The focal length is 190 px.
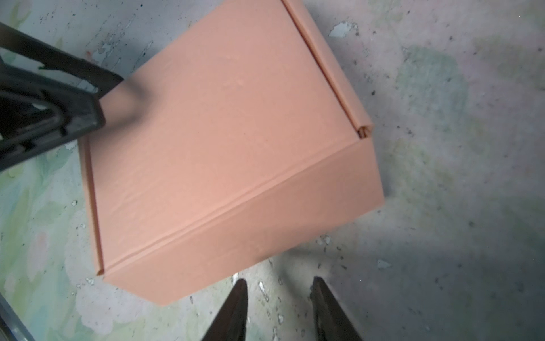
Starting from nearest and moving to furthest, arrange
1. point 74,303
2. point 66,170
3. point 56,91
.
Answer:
point 56,91 → point 74,303 → point 66,170

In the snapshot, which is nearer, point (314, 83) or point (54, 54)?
point (314, 83)

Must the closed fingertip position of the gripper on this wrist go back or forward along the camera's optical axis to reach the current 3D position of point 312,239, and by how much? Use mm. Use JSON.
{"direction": "forward", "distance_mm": 18}

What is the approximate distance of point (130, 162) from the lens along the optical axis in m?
0.103

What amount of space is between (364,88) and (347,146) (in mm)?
65

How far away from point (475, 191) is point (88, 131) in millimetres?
187

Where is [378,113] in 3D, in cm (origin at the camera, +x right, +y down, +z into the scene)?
(6.0, -3.6, 11.4)

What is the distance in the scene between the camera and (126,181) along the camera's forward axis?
102 millimetres

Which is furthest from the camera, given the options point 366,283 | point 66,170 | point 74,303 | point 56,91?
point 66,170

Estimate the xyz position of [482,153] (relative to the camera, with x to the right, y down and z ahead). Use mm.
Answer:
(103, -12, 97)

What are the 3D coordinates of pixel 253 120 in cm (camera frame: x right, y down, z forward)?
(-1.1, -2.5, 8.8)

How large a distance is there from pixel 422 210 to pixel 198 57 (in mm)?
142

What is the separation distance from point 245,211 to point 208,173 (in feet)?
0.081

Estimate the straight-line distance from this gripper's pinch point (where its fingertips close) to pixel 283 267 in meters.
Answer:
0.023

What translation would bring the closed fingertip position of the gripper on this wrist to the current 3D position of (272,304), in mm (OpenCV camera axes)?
(-2, 20, 21)

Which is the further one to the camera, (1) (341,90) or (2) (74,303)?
(2) (74,303)

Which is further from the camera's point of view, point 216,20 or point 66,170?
point 66,170

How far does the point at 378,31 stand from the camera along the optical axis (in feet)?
0.396

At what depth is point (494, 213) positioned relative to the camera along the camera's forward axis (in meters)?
0.092

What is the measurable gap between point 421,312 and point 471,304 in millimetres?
22

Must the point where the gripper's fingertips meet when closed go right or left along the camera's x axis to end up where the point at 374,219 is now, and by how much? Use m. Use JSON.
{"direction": "right", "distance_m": 0.055}

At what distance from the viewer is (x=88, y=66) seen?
122mm

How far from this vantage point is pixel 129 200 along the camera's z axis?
98 mm

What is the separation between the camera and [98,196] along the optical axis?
10.6 centimetres

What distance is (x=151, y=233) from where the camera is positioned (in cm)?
8.9

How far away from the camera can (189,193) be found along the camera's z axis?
9.0cm

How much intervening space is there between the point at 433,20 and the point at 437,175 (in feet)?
0.281
